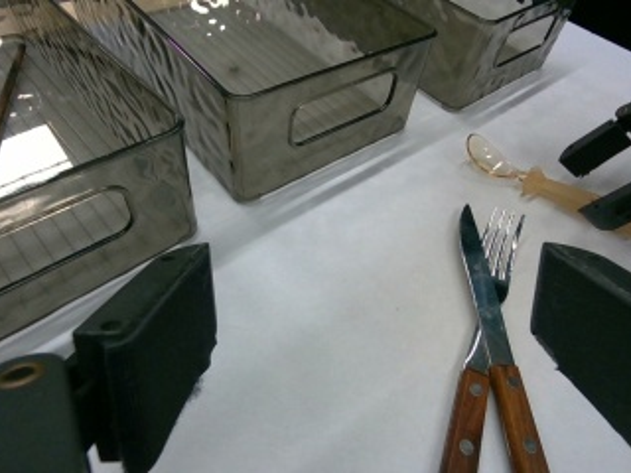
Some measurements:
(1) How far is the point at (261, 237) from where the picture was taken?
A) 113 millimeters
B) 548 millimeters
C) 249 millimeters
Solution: C
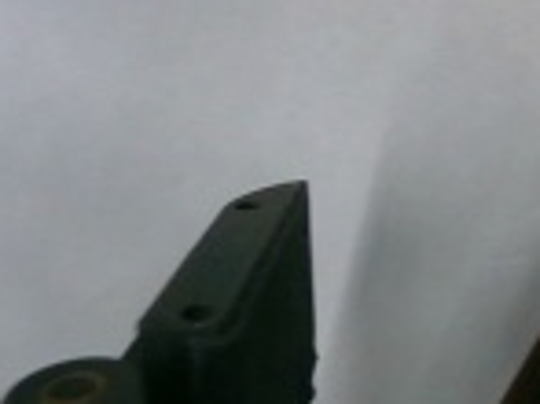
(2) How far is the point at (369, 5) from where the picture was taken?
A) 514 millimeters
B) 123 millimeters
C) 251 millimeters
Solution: B
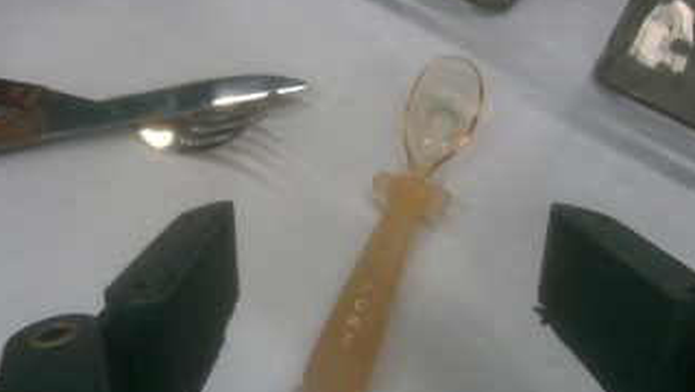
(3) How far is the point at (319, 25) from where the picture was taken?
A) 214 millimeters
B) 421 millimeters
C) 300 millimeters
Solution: A
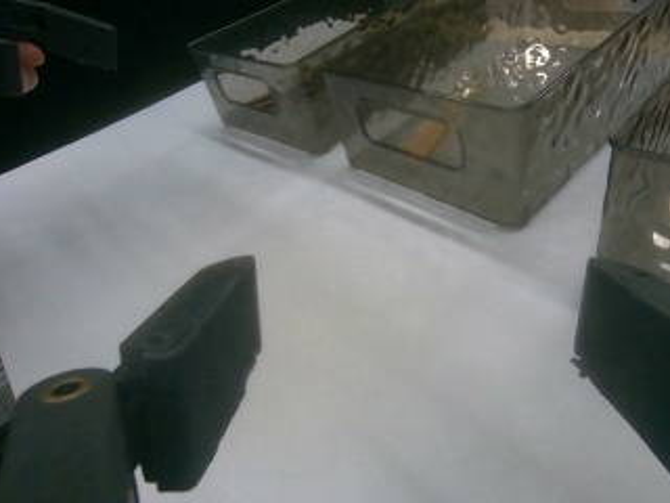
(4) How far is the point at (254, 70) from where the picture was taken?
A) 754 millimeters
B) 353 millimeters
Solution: B
